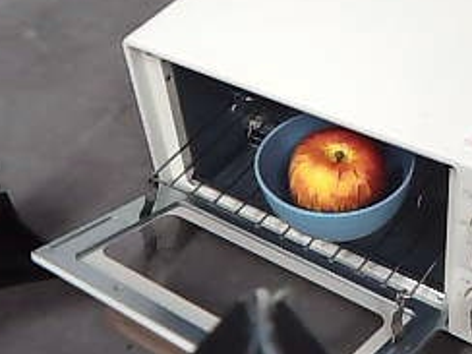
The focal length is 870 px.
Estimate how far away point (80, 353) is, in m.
0.719
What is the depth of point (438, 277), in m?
0.678
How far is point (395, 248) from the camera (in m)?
0.686
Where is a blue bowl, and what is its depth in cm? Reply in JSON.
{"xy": [331, 225], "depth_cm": 64.1}
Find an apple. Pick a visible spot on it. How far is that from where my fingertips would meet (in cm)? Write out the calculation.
Where the fingertips would meet: pixel (262, 321), depth ≈ 13.4 cm
Apple: pixel (335, 175), depth ≈ 63.9 cm
Ahead = object depth - fingertip depth = 63.9 - 13.4 = 50.5 cm
Right of the fingertips ≈ 5.3 cm
Down from the fingertips ≈ -1.0 cm
Total distance = √(ahead² + right² + down²) = √(50.5² + 5.3² + (-1.0)²) = 50.8 cm
